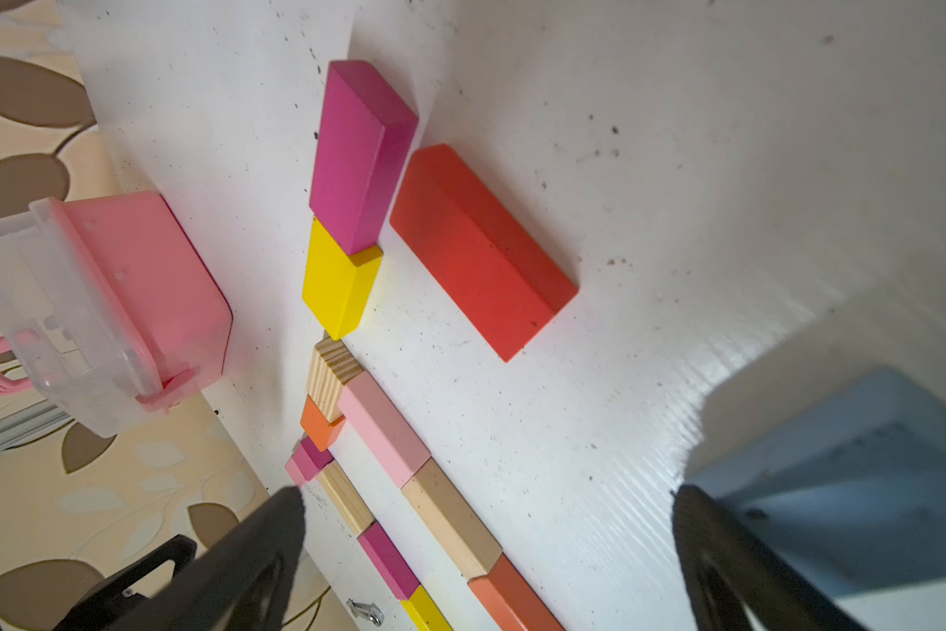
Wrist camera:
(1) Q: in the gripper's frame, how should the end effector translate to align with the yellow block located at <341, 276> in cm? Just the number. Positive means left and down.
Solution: [6.3, -2.3]
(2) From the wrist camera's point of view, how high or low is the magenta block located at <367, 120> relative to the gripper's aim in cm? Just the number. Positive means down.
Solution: -8.2
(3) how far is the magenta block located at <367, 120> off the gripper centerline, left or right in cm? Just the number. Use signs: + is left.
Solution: 3.7
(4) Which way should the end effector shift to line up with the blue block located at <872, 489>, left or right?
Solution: right
